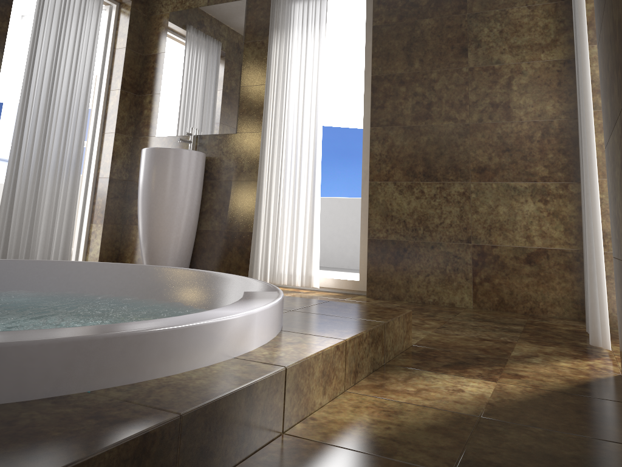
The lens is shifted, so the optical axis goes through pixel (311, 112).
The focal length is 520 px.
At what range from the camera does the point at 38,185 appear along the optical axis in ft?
11.4

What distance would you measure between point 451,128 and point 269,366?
2.40m

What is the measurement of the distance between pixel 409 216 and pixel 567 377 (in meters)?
1.67

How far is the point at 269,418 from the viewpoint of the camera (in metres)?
1.01

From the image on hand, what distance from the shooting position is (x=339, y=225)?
6.14 metres

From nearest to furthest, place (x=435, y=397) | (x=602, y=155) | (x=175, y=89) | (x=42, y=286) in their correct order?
(x=435, y=397), (x=42, y=286), (x=602, y=155), (x=175, y=89)

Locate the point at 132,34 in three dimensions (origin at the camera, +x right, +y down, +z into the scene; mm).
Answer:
(-1498, -652, 4410)

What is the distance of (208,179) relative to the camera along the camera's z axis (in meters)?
3.94

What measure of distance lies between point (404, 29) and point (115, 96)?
2378mm

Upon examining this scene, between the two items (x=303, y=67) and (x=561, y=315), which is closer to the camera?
(x=561, y=315)

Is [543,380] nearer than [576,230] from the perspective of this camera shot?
Yes

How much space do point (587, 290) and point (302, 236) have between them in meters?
1.75

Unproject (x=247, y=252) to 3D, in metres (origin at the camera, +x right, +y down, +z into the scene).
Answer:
(-0.44, 0.97, 3.67)

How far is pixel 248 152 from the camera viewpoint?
384cm

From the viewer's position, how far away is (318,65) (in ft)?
12.1

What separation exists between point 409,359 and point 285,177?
200cm

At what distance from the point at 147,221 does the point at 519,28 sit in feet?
8.91

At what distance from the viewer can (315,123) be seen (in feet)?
11.8

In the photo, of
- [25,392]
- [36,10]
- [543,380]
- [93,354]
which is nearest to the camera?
[25,392]

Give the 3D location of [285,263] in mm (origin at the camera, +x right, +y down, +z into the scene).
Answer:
(-167, 1002, 3488)

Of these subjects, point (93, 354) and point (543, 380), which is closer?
point (93, 354)

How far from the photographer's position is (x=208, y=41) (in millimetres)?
4218

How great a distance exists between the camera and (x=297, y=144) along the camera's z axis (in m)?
3.64
